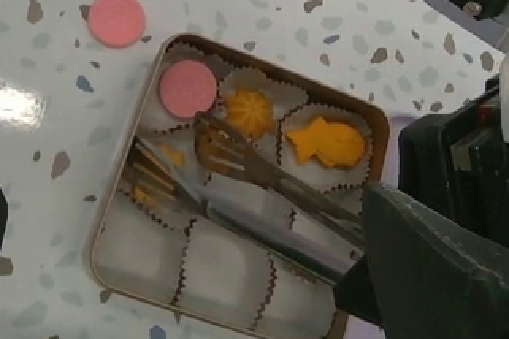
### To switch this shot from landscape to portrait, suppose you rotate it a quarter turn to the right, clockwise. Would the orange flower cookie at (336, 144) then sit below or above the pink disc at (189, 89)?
below

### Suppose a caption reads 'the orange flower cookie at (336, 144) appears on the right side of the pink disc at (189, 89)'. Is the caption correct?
yes

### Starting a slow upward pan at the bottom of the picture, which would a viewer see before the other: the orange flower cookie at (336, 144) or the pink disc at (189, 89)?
the orange flower cookie

